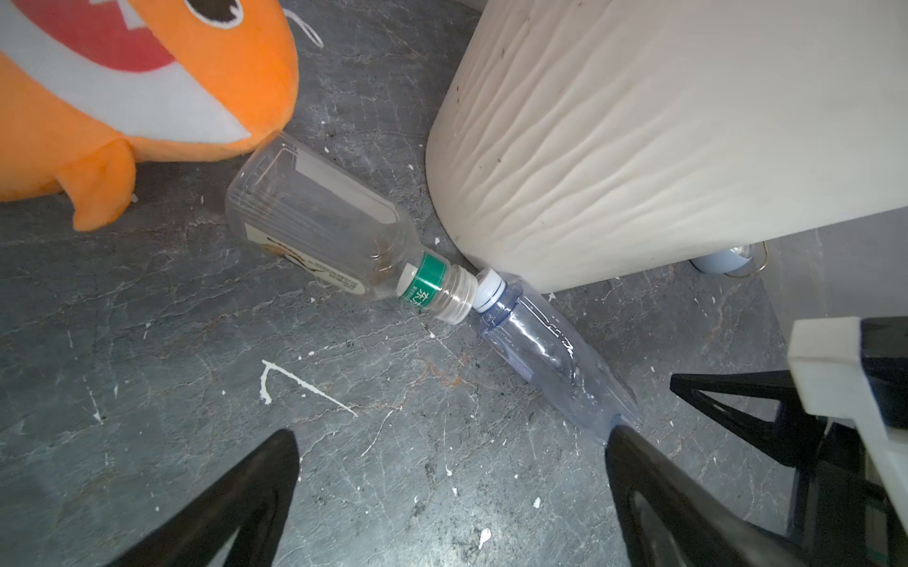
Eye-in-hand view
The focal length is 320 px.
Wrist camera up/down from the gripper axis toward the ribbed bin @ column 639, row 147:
up
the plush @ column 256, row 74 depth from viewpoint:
16.6 centimeters
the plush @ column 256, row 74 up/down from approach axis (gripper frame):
up 9.8 centimeters
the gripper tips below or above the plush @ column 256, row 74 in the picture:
below
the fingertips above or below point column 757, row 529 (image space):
above
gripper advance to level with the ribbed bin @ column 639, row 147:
8.3 centimeters
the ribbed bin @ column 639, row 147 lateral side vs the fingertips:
right
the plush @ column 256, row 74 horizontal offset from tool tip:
left 10.1 centimeters
